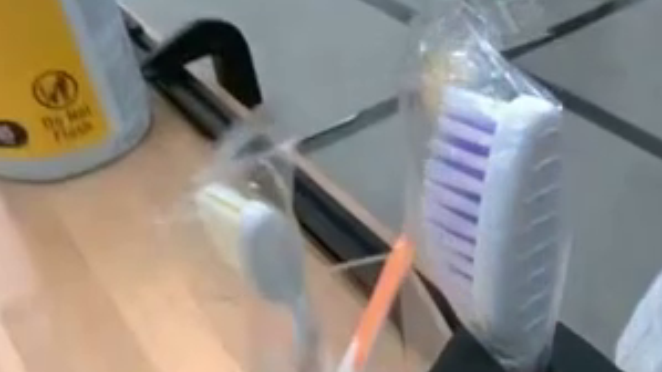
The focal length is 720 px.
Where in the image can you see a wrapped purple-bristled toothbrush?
(483,226)

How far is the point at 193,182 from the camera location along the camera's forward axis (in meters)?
0.443

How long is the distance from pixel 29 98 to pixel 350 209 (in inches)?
7.44

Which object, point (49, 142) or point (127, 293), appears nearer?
point (127, 293)

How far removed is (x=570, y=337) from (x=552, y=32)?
2.377 m

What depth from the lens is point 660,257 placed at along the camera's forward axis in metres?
1.476

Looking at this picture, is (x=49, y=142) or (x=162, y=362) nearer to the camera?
(x=162, y=362)

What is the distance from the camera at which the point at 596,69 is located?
2.096m

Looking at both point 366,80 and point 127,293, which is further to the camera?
point 366,80

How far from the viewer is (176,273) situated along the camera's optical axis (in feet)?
1.276

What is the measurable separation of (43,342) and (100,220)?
0.088 meters

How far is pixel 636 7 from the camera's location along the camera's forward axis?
93.67 inches

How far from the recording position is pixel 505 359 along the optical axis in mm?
87

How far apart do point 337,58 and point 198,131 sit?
1.847 metres

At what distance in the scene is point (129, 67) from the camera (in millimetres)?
474

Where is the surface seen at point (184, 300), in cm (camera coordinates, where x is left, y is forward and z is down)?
(7.1, 37.2, 5.7)

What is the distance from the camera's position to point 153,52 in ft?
1.700

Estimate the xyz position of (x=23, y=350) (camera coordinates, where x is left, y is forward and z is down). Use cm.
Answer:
(14.2, 36.0, 7.8)
